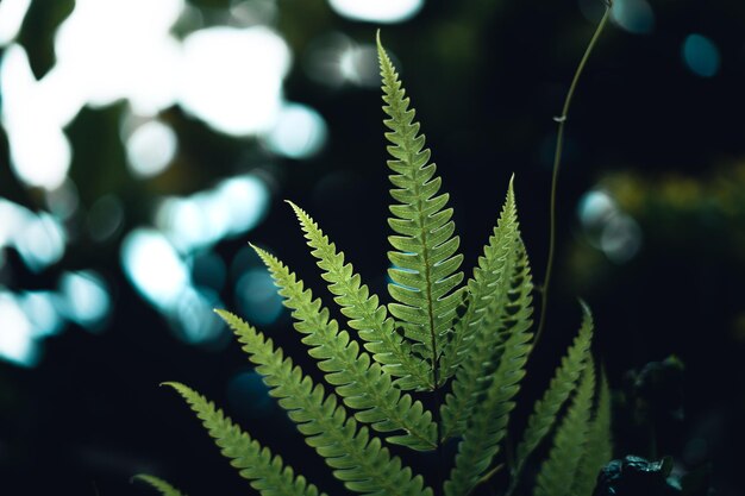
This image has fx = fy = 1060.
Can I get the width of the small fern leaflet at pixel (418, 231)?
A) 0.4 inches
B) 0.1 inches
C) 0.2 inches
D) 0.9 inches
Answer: D
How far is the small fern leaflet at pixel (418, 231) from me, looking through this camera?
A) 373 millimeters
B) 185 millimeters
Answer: A
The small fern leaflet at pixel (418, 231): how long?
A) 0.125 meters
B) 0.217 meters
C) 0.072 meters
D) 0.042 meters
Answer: A
